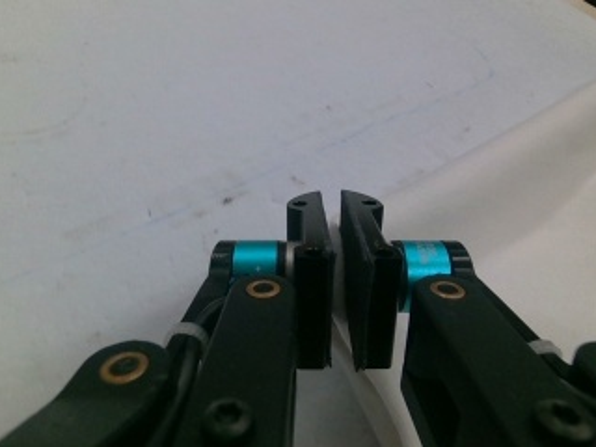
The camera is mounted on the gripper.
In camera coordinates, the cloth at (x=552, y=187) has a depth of 20.6 centimeters.
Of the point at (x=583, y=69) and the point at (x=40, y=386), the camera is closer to the point at (x=40, y=386).
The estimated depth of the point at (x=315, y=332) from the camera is 8.7 centimeters.
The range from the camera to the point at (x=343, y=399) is 11.5 centimeters.
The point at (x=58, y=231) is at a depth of 13.7 centimeters.
